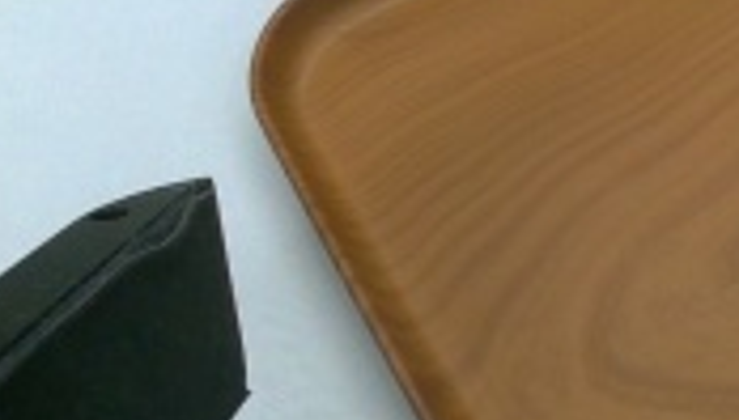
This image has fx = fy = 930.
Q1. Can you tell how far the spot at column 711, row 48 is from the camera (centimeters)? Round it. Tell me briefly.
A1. The distance between the lens and the spot at column 711, row 48 is 22 centimeters.

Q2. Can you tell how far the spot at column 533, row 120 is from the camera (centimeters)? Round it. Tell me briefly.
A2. The distance between the lens and the spot at column 533, row 120 is 22 centimeters.

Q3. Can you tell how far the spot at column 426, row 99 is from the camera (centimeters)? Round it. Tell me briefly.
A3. The distance between the lens and the spot at column 426, row 99 is 23 centimeters.

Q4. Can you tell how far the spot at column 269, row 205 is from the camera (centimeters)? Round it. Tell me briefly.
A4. The distance between the lens and the spot at column 269, row 205 is 23 centimeters.

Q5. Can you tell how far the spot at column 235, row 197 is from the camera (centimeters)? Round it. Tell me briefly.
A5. The distance between the lens and the spot at column 235, row 197 is 24 centimeters.

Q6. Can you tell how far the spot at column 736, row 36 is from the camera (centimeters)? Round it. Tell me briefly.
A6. The distance between the lens and the spot at column 736, row 36 is 22 centimeters.

